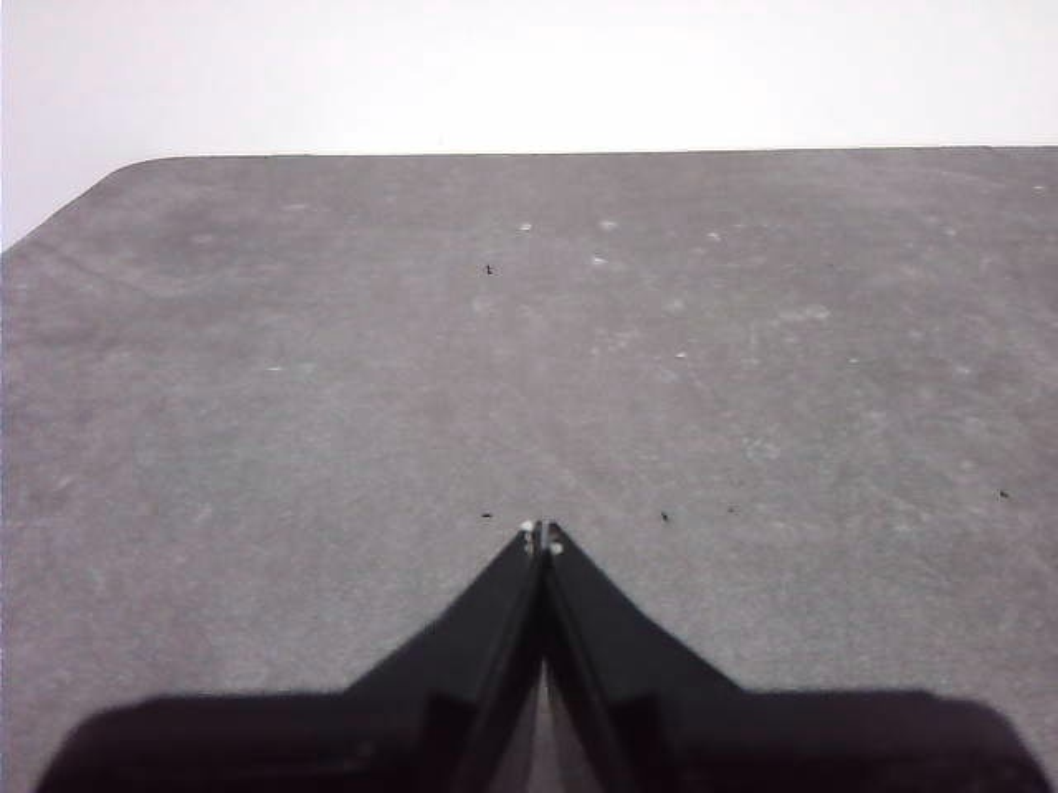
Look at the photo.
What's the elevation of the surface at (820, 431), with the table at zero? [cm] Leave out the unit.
0.0
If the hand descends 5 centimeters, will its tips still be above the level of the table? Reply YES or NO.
YES
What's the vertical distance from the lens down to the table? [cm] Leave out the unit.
21.5
